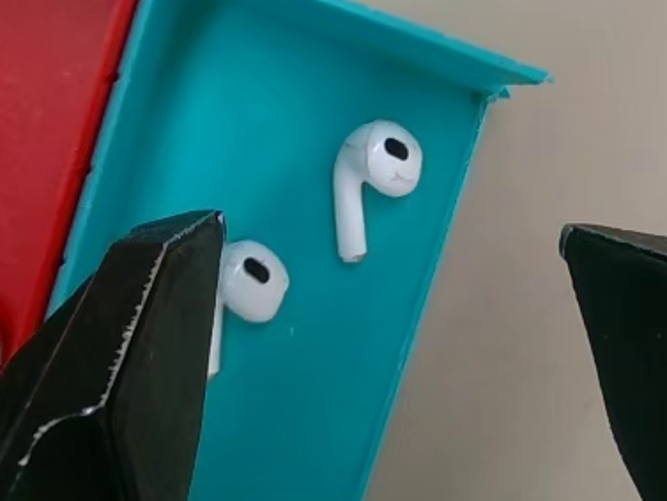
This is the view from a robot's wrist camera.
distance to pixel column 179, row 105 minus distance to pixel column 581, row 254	5.1 centimetres
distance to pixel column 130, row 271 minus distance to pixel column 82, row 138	-6.7 centimetres
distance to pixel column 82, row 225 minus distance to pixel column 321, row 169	-2.5 centimetres
